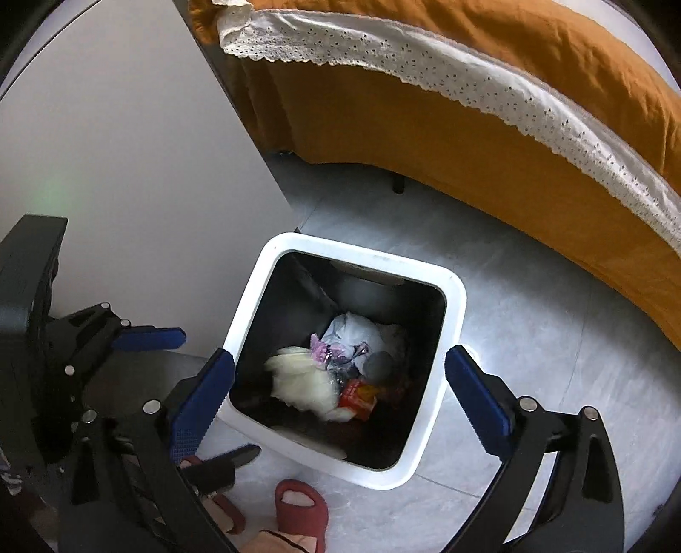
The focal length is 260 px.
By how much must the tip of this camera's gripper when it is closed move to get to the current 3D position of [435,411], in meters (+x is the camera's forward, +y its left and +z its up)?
(0.055, -0.077, -0.073)

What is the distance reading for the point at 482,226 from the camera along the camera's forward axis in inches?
21.43

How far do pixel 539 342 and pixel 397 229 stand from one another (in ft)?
1.390

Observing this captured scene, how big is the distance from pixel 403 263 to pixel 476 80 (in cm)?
20.9

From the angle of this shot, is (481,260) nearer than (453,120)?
No

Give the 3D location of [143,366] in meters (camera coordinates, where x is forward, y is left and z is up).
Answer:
(0.530, 0.536, -0.240)

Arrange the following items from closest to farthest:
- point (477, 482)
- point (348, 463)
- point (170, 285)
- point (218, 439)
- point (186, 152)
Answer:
point (348, 463), point (186, 152), point (170, 285), point (477, 482), point (218, 439)

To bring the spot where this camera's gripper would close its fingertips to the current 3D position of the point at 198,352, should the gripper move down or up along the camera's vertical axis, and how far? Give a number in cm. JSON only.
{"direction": "down", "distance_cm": 9.9}

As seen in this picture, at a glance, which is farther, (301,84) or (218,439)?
(218,439)

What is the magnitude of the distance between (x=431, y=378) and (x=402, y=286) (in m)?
0.090

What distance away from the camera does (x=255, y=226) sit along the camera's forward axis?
1.365 feet

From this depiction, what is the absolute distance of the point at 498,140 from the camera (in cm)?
24.6

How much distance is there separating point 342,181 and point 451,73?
465 mm

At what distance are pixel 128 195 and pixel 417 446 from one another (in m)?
0.362

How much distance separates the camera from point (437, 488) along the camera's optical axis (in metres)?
0.399

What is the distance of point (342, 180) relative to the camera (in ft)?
2.104

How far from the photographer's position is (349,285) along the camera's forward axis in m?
0.297

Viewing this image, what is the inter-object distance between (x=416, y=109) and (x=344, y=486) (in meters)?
0.699

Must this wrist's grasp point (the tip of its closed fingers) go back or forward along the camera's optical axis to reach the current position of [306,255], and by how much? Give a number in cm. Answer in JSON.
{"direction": "forward", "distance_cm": 12.8}

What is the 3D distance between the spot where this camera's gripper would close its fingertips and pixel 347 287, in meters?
0.181

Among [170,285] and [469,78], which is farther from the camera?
[170,285]

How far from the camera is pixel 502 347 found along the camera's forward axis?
18.08 inches

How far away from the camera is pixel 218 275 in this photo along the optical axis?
0.385m

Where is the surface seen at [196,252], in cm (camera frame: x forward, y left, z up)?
(32.2, 19.9, 3.6)

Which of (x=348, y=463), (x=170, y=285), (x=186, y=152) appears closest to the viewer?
(x=348, y=463)

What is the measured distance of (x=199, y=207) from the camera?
0.964 feet

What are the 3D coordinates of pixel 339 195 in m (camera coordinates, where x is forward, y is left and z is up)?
(0.627, 0.003, 0.207)
